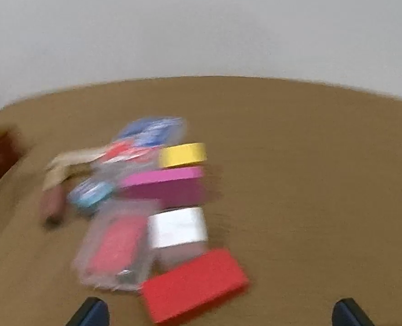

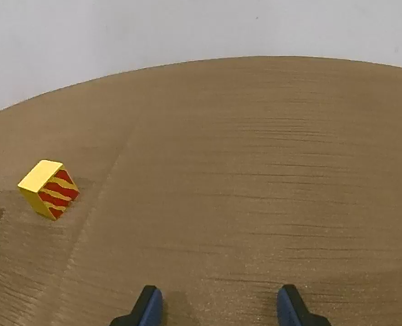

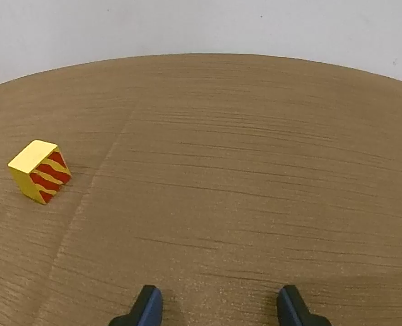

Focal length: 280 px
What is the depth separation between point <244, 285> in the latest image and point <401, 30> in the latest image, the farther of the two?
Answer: by 21.9 cm
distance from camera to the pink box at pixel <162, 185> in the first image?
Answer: The pink box at pixel <162, 185> in the first image sits about 23.4 cm away.
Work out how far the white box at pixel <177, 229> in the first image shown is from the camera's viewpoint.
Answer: Around 18.4 cm.
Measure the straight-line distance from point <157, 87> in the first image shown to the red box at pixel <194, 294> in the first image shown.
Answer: Estimated: 45.6 cm.
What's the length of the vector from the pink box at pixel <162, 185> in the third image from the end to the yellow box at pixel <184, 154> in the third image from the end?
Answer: Estimated: 4.4 cm.
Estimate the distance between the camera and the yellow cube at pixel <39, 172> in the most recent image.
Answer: Somewhere near 17.8 cm.
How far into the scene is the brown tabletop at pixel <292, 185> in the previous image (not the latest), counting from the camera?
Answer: The depth is 18.4 cm.
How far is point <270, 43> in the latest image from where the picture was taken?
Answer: Looks like 42.4 cm.
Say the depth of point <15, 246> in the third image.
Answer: Depth: 16.0 cm.
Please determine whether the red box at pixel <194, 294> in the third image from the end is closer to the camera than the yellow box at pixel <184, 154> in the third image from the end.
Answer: Yep.
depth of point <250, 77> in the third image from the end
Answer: I'd estimate 52.1 cm.
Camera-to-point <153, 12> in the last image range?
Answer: About 41.4 cm.
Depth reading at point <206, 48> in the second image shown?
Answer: Around 44.9 cm.
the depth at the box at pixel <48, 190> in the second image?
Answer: The depth is 19.6 cm.
